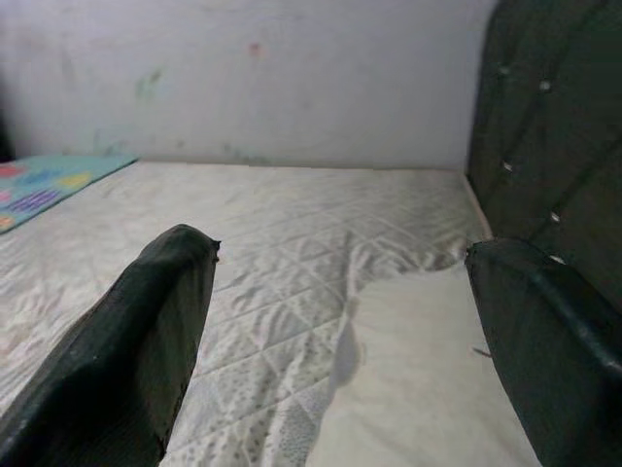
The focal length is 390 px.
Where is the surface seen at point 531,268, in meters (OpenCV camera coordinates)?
(0.043, 0.007, 0.077)

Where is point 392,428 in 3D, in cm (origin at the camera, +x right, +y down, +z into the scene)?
(6.9, 16.5, 32.9)

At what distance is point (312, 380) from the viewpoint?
0.56 meters

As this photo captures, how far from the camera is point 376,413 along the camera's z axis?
1.144 ft

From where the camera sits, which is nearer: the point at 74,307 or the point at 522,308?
the point at 522,308

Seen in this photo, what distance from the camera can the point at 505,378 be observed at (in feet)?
0.28

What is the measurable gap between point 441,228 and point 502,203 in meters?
0.15

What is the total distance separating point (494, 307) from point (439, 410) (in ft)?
0.94

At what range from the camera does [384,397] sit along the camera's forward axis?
0.36 metres

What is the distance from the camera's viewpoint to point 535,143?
672 millimetres

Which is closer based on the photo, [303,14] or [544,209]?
[544,209]

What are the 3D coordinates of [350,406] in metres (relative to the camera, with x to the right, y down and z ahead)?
(0.038, 0.167, 0.375)

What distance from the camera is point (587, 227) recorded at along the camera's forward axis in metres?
0.49

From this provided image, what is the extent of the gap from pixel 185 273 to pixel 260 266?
0.76 metres

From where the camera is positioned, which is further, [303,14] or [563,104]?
[303,14]

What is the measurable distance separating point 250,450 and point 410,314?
9.99 inches

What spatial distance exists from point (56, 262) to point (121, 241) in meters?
0.14

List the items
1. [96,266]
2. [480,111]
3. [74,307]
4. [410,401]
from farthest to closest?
[480,111]
[96,266]
[74,307]
[410,401]

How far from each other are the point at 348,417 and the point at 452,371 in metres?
0.11

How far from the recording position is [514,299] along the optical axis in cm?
7.9

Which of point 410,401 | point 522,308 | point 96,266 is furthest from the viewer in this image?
point 96,266

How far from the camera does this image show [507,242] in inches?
3.71

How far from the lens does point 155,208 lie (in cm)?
109.5
